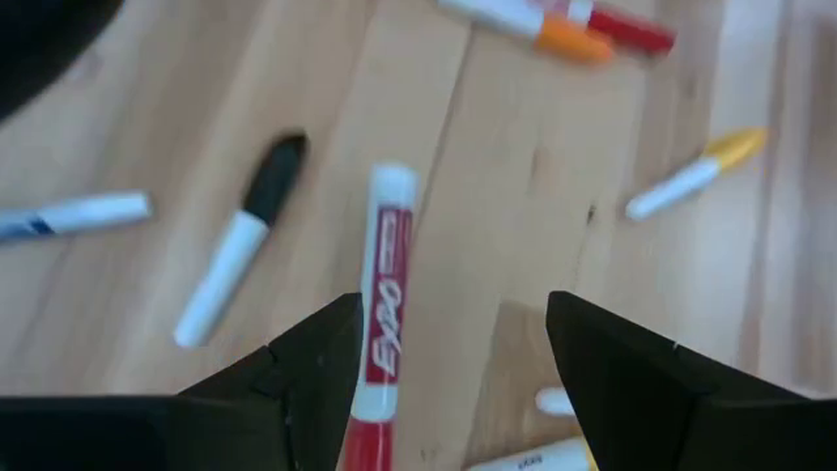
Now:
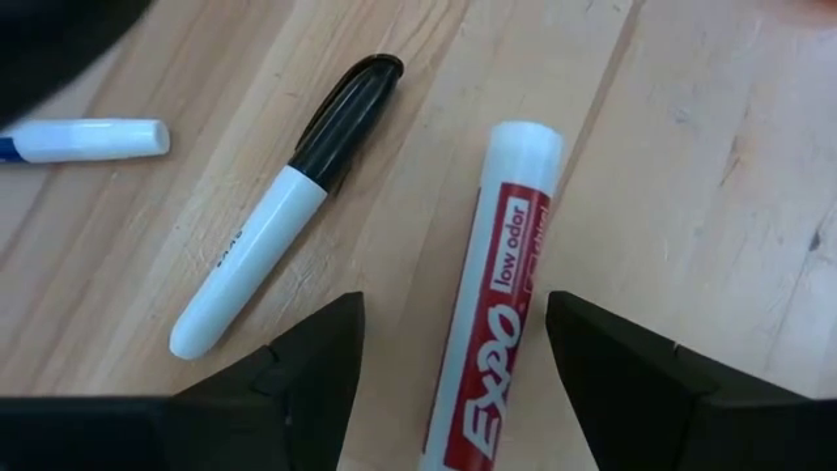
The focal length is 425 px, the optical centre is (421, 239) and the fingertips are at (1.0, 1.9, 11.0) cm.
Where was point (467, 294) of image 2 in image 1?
[366, 277]
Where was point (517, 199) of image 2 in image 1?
[389, 215]
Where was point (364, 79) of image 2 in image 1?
[283, 151]
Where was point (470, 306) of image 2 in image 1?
[368, 284]
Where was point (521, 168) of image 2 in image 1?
[390, 196]
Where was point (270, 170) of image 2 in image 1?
[228, 217]
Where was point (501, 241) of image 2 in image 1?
[382, 242]
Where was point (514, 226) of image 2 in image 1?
[389, 233]
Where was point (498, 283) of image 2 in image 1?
[384, 268]
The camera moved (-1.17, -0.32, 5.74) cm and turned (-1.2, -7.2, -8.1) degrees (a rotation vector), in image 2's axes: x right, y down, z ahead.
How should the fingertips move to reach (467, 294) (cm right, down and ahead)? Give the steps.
Match in image 1: (366, 277)
Lens distortion: small
With the camera's turn undone = (366, 277) rotated by (1.2, 7.2, 8.1) degrees = (415, 263)
Parallax in x = 415 - 467 = -52 px
Pixels from centre = 415 - 421 = -6 px
Depth = (focal length × move right - pixels from centre × move ahead) / parallax = (425 × (-1.17) - (-6) × 5.74) / (-52) = (-497.25 - (-34.44)) / (-52) = -462.81 / (-52) = 8.9 cm
Right of the camera = (x - centre x) × depth / focal length = (467 - 421) × 8.9 / 425 = 1.0 cm
Down from the camera = (y - centre y) × depth / focal length = (294 - 239) × 8.9 / 425 = 1.2 cm
Offset = (right, down, depth) - fingertips = (1.0, 1.2, 8.9) - (1.0, 1.9, 11.0) = (0.0, -0.7, -2.1) cm
Between the fingers? maybe
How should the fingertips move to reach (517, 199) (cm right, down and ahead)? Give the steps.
Match in image 1: (389, 215)
Lens distortion: small
With the camera's turn undone = (389, 215) rotated by (1.2, 7.2, 8.1) degrees = (447, 206)
Parallax in x = 447 - 517 = -70 px
Pixels from centre = 447 - 421 = 26 px
Depth = (focal length × move right - pixels from centre × move ahead) / parallax = (425 × (-1.17) - 26 × 5.74) / (-70) = (-497.25 - 149.24) / (-70) = -646.49 / (-70) = 9.2 cm
Right of the camera = (x - centre x) × depth / focal length = (517 - 421) × 9.2 / 425 = 2.1 cm
Down from the camera = (y - centre y) × depth / focal length = (199 - 239) × 9.2 / 425 = -0.9 cm
Offset = (right, down, depth) - fingertips = (2.1, -0.9, 9.2) - (1.0, 1.9, 11.0) = (1.1, -2.8, -1.8) cm
Between the fingers? no
